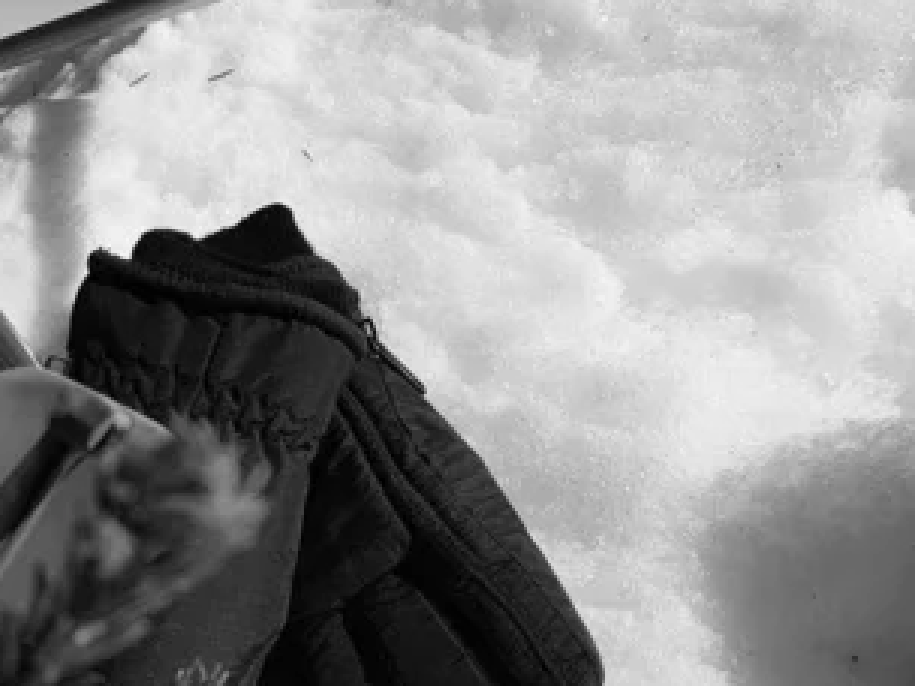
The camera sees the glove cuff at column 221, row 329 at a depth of 638 millimeters.
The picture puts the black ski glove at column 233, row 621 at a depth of 580 millimeters.
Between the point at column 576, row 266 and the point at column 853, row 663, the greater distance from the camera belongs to the point at column 576, row 266.
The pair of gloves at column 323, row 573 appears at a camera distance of 610 millimeters.
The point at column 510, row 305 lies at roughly 739 millimeters from the camera.
